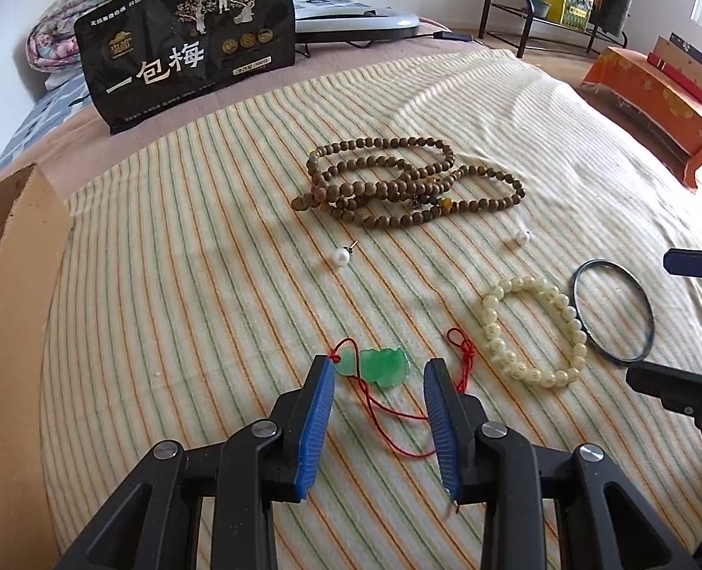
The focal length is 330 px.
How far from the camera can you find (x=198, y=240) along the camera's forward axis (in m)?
0.173

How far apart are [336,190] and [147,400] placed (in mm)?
141

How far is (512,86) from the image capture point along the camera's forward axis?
0.937 ft

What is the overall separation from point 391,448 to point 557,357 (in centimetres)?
9.0

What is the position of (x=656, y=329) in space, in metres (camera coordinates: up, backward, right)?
(-0.028, -0.137, 0.186)

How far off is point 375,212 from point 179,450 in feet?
0.492

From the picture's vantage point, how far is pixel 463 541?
0.310 feet

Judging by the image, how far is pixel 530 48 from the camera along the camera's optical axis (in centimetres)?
135.6

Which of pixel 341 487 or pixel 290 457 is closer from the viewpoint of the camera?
pixel 290 457

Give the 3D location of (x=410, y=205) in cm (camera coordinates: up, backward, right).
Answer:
(4.5, -18.3, 3.4)

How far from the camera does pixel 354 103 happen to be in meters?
0.251

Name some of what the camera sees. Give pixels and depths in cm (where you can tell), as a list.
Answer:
- clothes rack (526,31): 114.0 cm
- brown bead necklace (407,182)
- black snack bag (187,40): 24.1 cm
- red cord (400,413)
- orange-covered stool (661,104)
- striped blanket (213,265): 16.3 cm

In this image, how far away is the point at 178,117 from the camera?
26.5 cm

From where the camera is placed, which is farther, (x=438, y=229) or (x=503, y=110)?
(x=503, y=110)

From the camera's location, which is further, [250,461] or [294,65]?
[294,65]

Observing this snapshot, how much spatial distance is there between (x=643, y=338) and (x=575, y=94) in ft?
1.166

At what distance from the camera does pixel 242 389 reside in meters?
0.130

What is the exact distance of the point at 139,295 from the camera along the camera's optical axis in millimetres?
154
